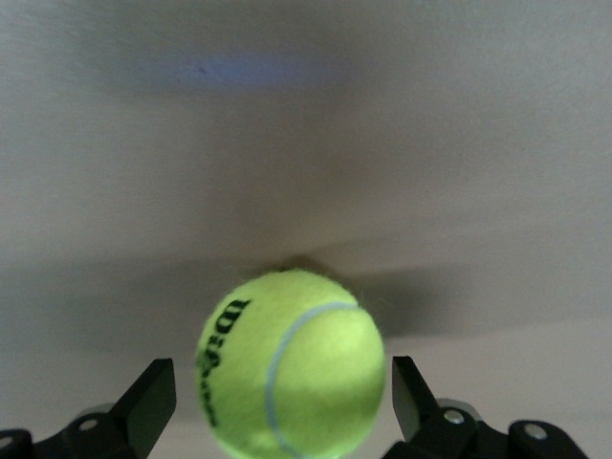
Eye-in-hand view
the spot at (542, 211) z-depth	13.5 centimeters
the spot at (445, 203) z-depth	13.5 centimeters
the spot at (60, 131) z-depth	12.5 centimeters
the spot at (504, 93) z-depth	11.3 centimeters
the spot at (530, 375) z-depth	18.8 centimeters
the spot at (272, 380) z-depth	11.6 centimeters
